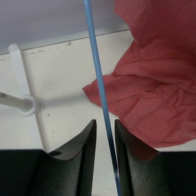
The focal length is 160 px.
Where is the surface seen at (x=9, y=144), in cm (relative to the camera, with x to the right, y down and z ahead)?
(-24.2, 12.7, 44.9)

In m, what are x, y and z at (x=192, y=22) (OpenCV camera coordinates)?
(0.168, -0.135, 0.277)

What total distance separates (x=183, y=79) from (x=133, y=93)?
5.31 inches

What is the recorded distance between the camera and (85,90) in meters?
0.434

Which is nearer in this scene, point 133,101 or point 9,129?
point 133,101

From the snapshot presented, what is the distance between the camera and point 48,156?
3.3cm

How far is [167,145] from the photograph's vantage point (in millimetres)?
400

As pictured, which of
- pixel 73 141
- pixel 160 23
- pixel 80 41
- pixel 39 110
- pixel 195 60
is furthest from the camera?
pixel 80 41

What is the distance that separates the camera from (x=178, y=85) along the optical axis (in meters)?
0.406

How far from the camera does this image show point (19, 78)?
461mm

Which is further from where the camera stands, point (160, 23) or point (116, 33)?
point (116, 33)

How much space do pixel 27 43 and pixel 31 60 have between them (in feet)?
0.196

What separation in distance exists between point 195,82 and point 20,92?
0.469 meters

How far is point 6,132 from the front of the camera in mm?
456

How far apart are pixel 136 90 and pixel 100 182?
9.93 inches

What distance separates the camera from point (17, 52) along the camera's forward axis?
1.562 feet

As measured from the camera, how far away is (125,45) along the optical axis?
471 millimetres
